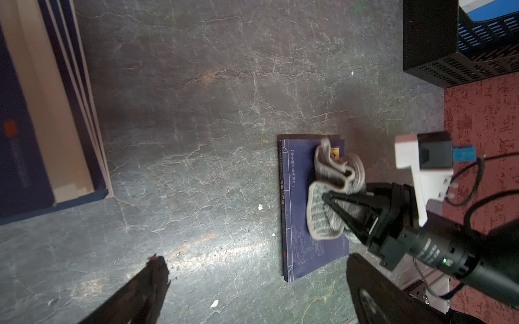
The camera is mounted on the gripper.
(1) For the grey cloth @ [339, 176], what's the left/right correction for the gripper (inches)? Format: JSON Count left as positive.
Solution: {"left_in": -4.3}
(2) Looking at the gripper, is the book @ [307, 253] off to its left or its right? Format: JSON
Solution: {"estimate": "right"}
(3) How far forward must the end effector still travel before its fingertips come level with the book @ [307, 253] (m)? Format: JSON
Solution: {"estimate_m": 0.120}
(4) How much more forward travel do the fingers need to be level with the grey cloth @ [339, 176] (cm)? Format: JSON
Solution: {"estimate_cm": 14.3}
